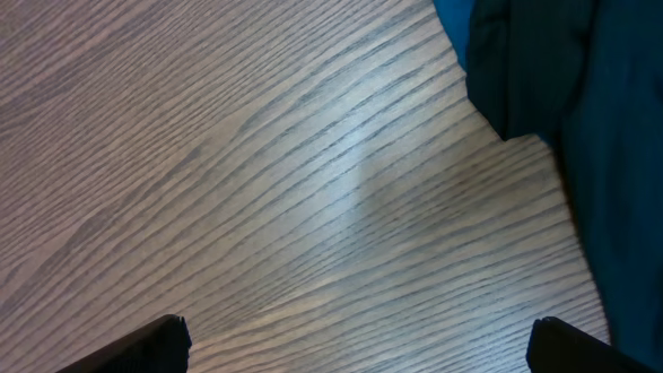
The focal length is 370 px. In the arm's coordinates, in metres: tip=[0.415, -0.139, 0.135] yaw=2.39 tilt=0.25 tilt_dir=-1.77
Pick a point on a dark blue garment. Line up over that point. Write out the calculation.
Dark blue garment: at (633, 169)
Going straight down, the gripper lands at: (389, 209)
Offset right in the image ≈ 0.128 m
Offset up in the image ≈ 0.031 m
Image right, in the arm's axes = (cos(yaw), sin(yaw)) = (cos(2.39), sin(2.39)) = (-0.731, 0.683)
Image up, in the arm's axes = (-sin(yaw), cos(yaw)) = (-0.683, -0.731)
Move = offset right × image right + offset up × image up = 0.128 × (-0.731, 0.683) + 0.031 × (-0.683, -0.731) = (-0.115, 0.065) m
New position = tip + move = (0.415, -0.139) + (-0.115, 0.065) = (0.300, -0.074) m
Distance to move = √((-0.115)² + 0.065²) = 0.132 m
Already lined up (within 0.02 m)? 0.132 ≥ 0.02, so no
